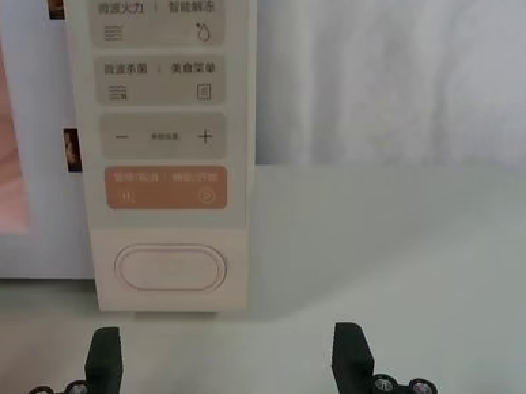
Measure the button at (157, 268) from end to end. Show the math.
Physical span ≈ 5.6 cm
Opposite edges: (116, 268), (224, 268)
Span in pixels = 224 - 116 = 108 px
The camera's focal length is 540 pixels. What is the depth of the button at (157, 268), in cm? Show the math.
Depth = focal length * physical span / span in pixels = 540 * 5.6 / 108 = 28.0 cm
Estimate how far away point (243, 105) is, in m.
0.242
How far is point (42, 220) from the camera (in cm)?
29.1
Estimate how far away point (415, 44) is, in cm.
53.8
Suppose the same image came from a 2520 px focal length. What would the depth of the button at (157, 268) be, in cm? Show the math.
Depth = focal length * physical span / span in pixels = 2520 * 5.6 / 108 = 130.7 cm
